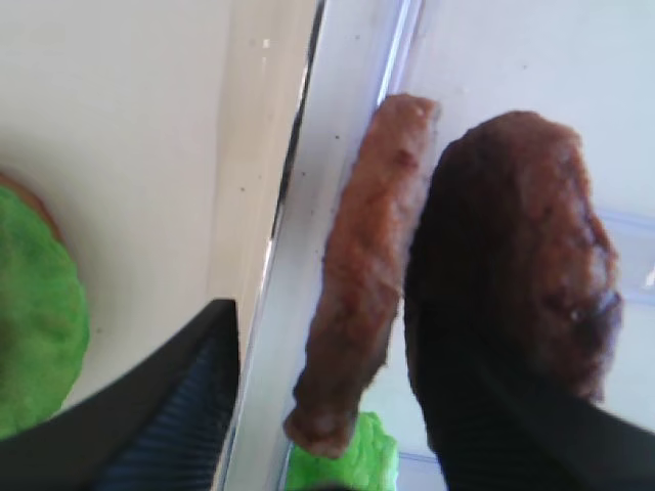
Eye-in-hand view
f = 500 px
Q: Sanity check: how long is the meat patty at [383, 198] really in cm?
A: 8cm
